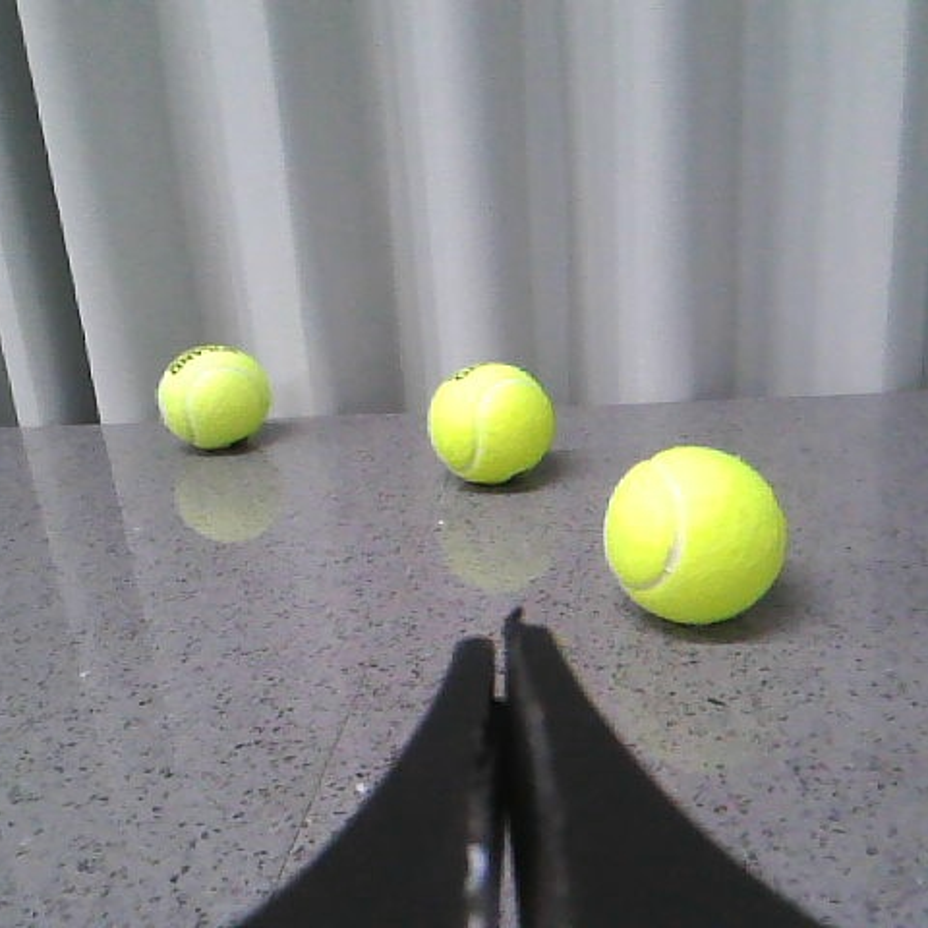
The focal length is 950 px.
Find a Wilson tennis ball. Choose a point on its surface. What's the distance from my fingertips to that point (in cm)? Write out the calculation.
Where the fingertips would meet: pixel (513, 702), depth ≈ 11.7 cm
Wilson tennis ball: pixel (213, 395), depth ≈ 58.8 cm
Ahead = object depth - fingertip depth = 58.8 - 11.7 = 47.1 cm
Right of the fingertips ≈ -17.3 cm
Down from the fingertips ≈ -6.0 cm
Total distance = √(ahead² + right² + down²) = √(47.1² + (-17.3)² + (-6.0)²) = 50.5 cm
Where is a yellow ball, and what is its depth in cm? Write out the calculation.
Pixel: (695, 530)
Opposite edges: (614, 575), (774, 496)
Size in pixels = √((774 - 614)² + (575 - 496)²) = 178 px
Real size ≈ 6.5 cm
Distance from the camera = focal length · real size / size in pixels = 950 · 6.5 / 178 = 34.7 cm
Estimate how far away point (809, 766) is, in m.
0.281
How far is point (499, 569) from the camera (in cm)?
42.1
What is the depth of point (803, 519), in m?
0.451
